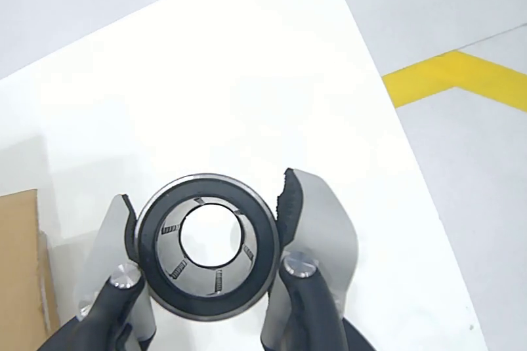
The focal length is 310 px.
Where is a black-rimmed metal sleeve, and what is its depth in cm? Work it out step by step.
Pixel: (263, 256)
Edge pixels: (208, 174), (208, 321)
Apparent span = 321 - 174 = 147 px
Actual span ≈ 4.9 cm
Depth = focal length · actual span / apparent span = 310 · 4.9 / 147 = 10.3 cm
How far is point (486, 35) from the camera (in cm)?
77.3
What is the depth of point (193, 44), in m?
0.31
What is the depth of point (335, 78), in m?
0.28
